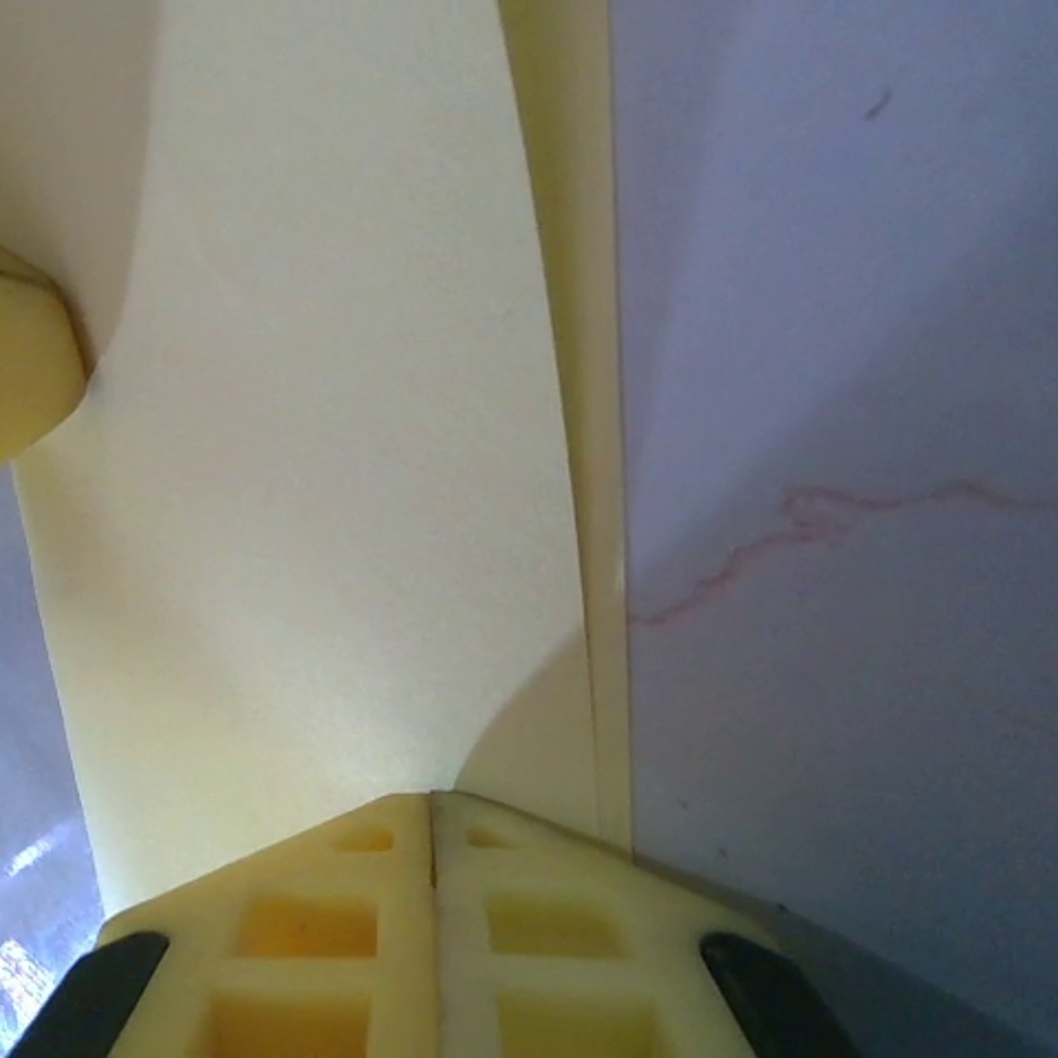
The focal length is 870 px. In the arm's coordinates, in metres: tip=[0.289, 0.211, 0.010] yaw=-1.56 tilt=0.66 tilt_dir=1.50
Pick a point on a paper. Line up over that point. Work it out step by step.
Paper: at (298, 508)
Where the gripper would land: (437, 837)
Error right in the image ≈ -0.018 m
Error up in the image ≈ 0.034 m
Image right, in the arm's axes = (cos(yaw), sin(yaw)) = (cos(-1.56), sin(-1.56)) = (0.011, -1.000)
Image up, in the arm's axes = (-sin(yaw), cos(yaw)) = (1.000, 0.011)
Move = error right · image right + error up · image up = -0.018 · (0.011, -1.000) + 0.034 · (1.000, 0.011) = (0.034, 0.018) m
Goal = tip + move = (0.289, 0.211) + (0.034, 0.018) = (0.323, 0.229) m
Distance to move = √(0.034² + 0.018²) = 0.038 m
Lined up before the move (within 0.02 m)? 0.038 ≥ 0.02, so no
